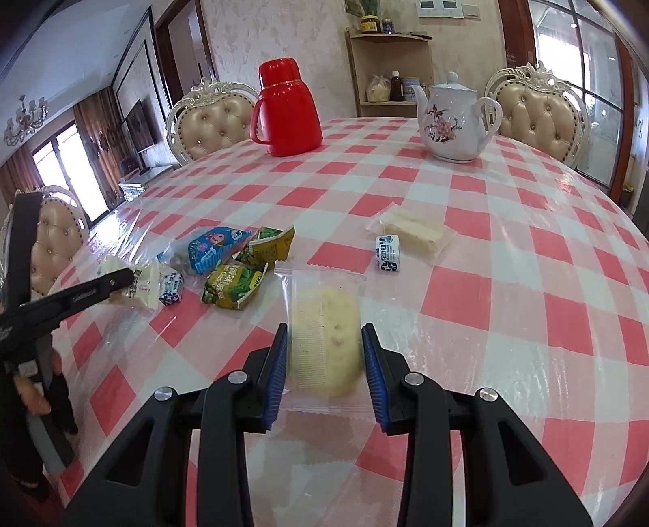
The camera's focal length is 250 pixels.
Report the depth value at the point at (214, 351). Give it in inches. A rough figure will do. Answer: 7 inches.
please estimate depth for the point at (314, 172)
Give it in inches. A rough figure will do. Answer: 16 inches.
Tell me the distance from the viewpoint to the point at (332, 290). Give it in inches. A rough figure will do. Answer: 5 inches.
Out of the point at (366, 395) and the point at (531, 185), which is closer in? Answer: The point at (366, 395).
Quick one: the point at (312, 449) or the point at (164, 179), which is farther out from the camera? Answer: The point at (164, 179).
